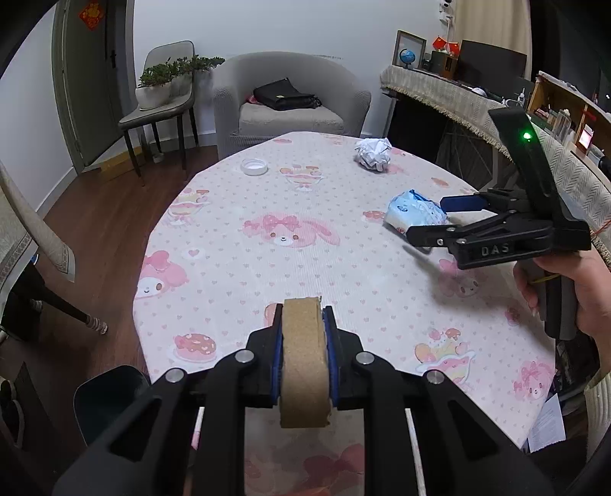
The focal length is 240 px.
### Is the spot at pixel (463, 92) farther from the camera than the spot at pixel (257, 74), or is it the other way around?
the spot at pixel (257, 74)

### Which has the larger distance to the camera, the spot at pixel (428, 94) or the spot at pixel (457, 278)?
the spot at pixel (428, 94)

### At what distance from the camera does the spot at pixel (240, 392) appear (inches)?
2.5 in

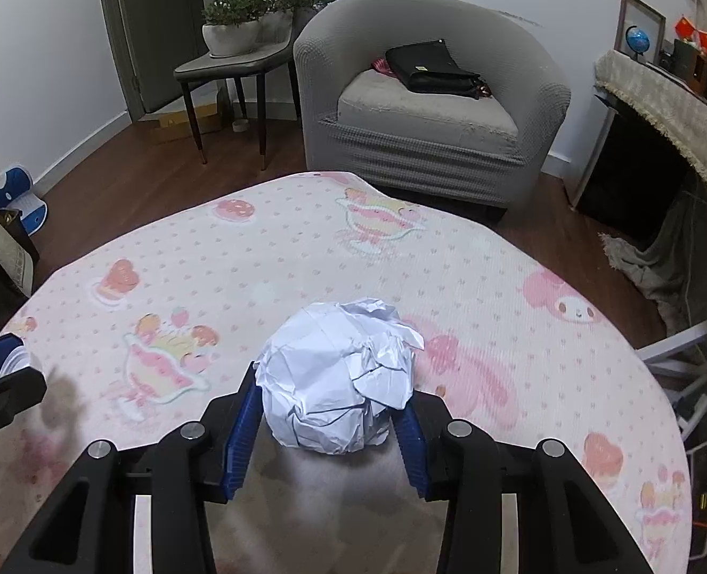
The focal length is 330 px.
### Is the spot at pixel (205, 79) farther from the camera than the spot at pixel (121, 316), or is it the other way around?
the spot at pixel (205, 79)

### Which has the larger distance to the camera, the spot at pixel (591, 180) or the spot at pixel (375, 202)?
the spot at pixel (591, 180)

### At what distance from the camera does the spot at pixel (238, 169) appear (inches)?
45.4 in

